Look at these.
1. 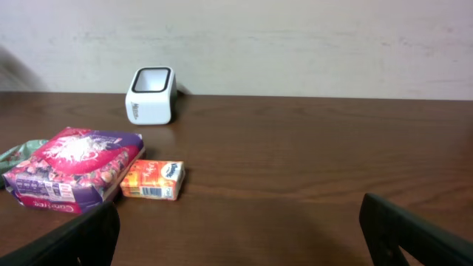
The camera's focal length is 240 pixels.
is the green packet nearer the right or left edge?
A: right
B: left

B: left

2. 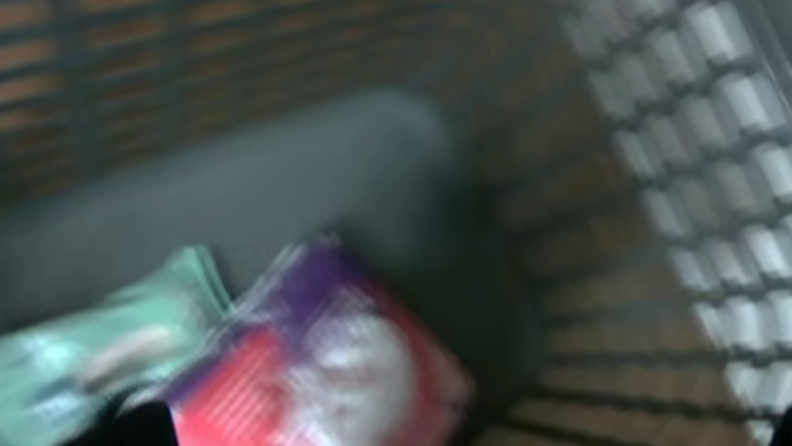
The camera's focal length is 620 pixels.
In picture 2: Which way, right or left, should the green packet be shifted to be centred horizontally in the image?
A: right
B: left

A: right

